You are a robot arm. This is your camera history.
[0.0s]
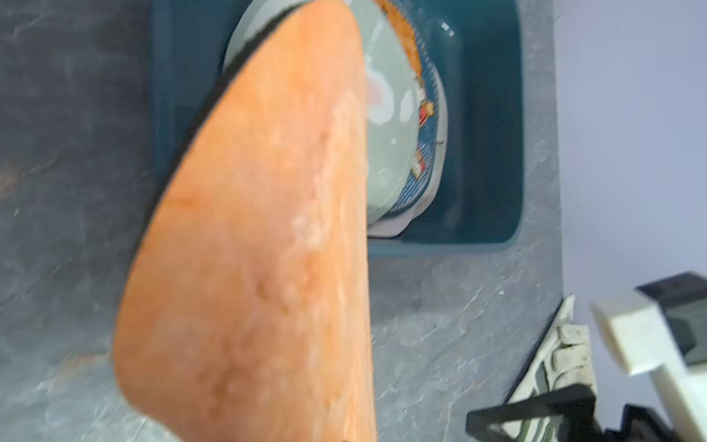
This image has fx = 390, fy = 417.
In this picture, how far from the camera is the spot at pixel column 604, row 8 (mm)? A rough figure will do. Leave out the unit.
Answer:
656
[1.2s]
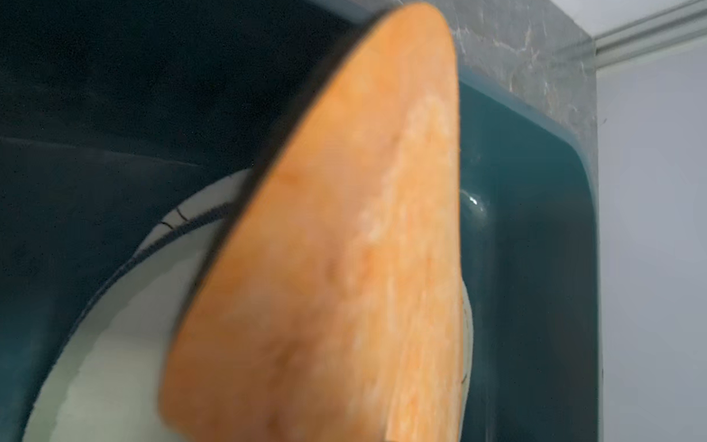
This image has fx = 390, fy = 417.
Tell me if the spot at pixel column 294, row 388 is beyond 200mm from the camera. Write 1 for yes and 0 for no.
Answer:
0
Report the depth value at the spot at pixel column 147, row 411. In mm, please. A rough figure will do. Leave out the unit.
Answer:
108
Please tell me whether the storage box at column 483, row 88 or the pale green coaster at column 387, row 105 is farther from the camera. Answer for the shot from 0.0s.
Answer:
storage box
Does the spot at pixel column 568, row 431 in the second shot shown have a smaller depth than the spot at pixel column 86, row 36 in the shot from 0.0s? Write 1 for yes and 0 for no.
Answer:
0
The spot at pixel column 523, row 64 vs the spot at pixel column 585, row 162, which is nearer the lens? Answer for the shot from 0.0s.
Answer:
spot at pixel column 523, row 64
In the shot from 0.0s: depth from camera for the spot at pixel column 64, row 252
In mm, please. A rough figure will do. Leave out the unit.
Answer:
192
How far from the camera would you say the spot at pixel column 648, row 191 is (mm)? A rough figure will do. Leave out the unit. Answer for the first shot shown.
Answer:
616
